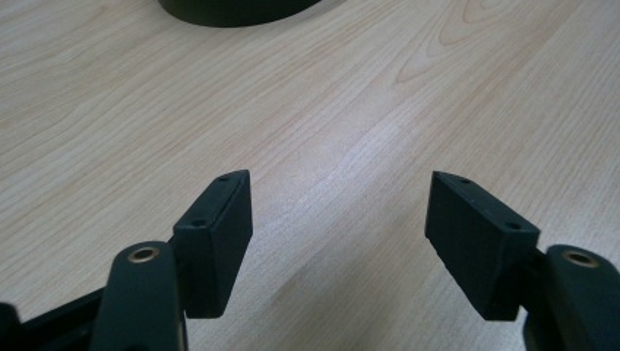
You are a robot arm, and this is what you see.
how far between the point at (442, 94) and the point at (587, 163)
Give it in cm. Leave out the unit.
7.3

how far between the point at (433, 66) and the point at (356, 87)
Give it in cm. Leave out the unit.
4.9

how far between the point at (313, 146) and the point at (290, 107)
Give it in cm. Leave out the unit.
3.1

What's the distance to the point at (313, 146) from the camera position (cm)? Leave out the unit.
16.0

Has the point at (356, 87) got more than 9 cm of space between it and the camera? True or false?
True

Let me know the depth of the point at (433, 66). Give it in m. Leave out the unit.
0.187

